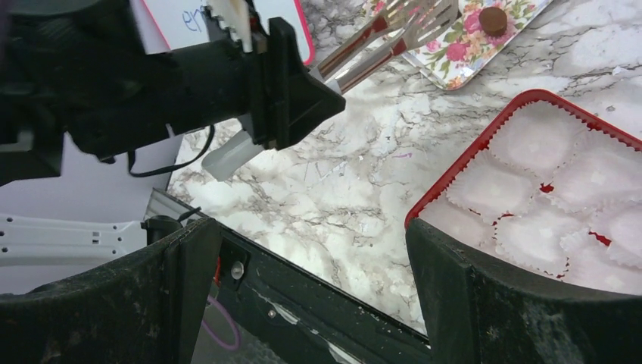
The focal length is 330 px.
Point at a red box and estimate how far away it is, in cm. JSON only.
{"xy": [529, 96], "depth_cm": 30.2}
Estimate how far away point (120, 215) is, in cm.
74.6
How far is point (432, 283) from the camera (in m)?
0.11
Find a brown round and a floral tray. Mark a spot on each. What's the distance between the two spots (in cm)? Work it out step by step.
Brown round: at (493, 19), depth ≈ 36.3 cm
Floral tray: at (451, 58), depth ≈ 39.8 cm
Difference in the image plane ≈ 4.6 cm
Depth difference = 39.8 − 36.3 = 3.5 cm
Total distance = √(difference in the image plane² + depth difference²) = √(4.6² + 3.5²) = 5.8 cm
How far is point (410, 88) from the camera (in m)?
0.43
